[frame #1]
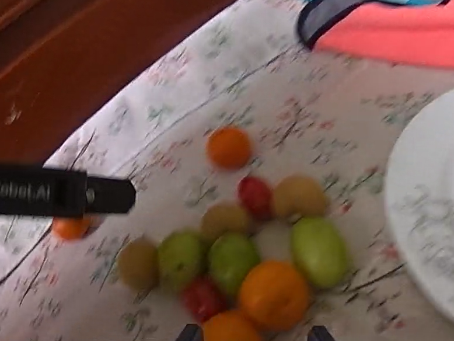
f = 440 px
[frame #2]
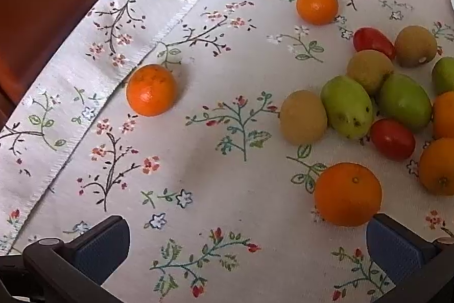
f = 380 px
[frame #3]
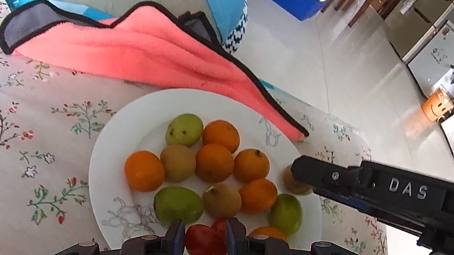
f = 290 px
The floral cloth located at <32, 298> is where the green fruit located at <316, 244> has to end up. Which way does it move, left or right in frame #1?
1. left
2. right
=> 1.
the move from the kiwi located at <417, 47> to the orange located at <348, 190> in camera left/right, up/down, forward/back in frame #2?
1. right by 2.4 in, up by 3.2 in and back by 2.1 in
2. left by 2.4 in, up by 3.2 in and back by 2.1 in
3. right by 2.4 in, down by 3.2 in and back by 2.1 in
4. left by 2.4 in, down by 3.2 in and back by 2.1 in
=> 4.
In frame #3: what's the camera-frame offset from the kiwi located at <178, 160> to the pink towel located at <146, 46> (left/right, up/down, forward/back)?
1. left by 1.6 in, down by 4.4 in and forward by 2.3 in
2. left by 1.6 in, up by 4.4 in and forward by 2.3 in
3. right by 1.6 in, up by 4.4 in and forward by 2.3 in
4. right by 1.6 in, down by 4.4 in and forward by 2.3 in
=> 2.
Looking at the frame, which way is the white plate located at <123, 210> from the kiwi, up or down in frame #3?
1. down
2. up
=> 1.
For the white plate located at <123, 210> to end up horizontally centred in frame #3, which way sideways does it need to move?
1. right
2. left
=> 1.
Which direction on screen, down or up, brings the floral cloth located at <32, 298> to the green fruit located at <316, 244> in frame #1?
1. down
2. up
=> 2.
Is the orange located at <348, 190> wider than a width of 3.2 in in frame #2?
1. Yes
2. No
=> 2.
